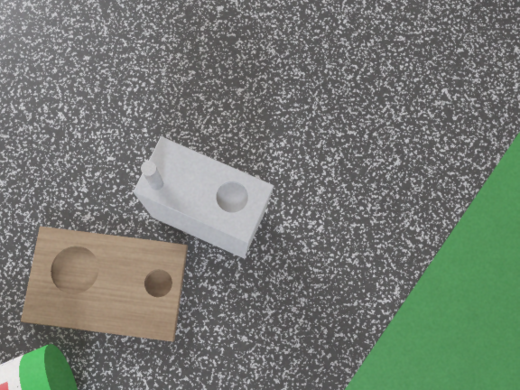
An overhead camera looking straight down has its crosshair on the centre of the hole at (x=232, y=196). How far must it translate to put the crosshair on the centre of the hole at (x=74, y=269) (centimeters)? Roughly 10.7 cm.
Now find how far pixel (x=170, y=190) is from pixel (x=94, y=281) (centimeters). Roughly 10.1 cm.
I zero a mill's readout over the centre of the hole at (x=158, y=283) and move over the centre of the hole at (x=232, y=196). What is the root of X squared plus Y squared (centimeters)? Roughly 6.3 cm.
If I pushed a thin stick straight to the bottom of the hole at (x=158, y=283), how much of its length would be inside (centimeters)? Roughly 0.7 cm.
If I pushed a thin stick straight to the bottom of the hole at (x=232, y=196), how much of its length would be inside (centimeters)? Roughly 0.3 cm.
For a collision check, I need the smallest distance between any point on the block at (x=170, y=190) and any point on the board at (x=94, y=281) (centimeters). Roughly 0.8 cm.
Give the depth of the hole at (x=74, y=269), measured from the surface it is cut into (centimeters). Roughly 0.4 cm.
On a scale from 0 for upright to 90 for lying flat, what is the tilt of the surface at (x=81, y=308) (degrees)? Roughly 90 deg.
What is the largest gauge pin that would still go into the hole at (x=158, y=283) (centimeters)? Roughly 1.8 cm.
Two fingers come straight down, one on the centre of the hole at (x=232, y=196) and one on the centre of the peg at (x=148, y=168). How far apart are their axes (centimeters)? Roughly 4.1 cm.
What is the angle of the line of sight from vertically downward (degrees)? Roughly 13 deg.
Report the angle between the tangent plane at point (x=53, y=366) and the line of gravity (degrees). Roughly 0 deg.
